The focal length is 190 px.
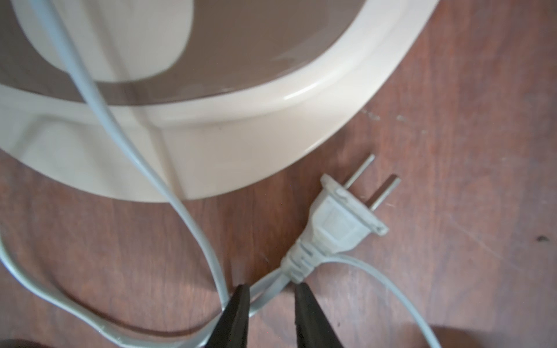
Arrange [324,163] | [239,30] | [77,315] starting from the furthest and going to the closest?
[77,315]
[324,163]
[239,30]

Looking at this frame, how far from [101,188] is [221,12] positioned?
0.260ft

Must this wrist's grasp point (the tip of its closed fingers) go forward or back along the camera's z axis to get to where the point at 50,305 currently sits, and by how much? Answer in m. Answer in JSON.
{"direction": "forward", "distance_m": 0.022}

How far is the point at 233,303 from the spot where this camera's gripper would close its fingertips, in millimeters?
24

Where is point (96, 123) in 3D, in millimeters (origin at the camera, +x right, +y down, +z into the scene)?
(-66, -19, 72)

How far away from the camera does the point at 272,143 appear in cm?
7.2

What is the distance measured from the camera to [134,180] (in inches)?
3.13

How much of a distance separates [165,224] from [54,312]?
0.095 meters

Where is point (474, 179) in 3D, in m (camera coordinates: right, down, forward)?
(0.090, 0.000, 0.087)

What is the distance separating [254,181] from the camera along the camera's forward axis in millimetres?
79

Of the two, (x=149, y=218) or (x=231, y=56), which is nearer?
(x=231, y=56)

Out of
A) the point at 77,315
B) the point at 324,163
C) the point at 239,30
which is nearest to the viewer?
the point at 239,30

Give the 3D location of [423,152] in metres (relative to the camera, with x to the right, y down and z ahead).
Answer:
(0.067, -0.011, 0.087)

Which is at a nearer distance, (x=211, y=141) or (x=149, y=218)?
(x=211, y=141)

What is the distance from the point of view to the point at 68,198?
0.104m

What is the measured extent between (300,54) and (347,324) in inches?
4.85

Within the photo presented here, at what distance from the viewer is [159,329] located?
0.377ft

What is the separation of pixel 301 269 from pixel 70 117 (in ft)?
0.355

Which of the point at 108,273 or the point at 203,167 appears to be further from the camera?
the point at 108,273

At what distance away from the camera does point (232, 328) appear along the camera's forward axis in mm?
66

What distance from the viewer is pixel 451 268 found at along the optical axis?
9.5 cm

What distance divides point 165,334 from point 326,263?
0.339ft

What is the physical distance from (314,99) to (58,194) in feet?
0.456

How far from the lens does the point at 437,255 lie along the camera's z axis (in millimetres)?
94

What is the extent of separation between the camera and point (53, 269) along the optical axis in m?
0.113

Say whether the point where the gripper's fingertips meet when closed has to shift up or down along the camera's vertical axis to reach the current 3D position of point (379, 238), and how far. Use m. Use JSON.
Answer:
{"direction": "up", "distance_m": 0.023}

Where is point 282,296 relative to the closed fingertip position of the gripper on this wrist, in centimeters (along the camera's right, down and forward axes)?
(0.4, 0.9, 1.0)
